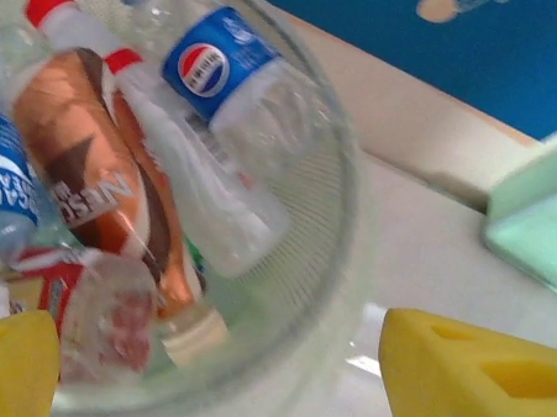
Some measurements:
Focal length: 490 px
Query: Which vertical rule-of-thirds line is the brown-label bottle at <80, 162> farther from: right or left?
Result: right
Query: To find the red-label bottle at <92, 311> in the image after spotting the Pepsi bottle at <210, 77>, should I look right or left?
Result: left
Query: Is pulling the Pepsi bottle at <210, 77> to the right in the photo a way to move it away from the red-label bottle at <92, 311>?
Result: yes
